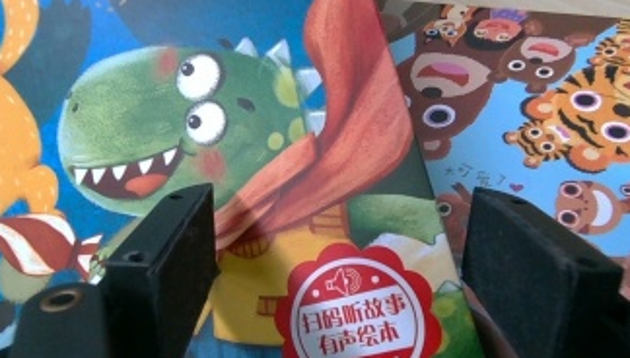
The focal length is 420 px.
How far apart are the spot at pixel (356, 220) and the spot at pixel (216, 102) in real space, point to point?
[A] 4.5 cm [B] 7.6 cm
A
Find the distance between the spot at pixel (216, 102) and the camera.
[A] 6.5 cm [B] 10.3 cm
B
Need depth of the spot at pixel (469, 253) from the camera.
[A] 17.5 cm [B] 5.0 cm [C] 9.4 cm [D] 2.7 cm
C
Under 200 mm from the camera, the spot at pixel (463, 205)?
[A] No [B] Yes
B
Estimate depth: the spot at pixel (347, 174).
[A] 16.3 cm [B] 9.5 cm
B
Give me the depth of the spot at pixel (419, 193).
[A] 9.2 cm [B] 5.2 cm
A
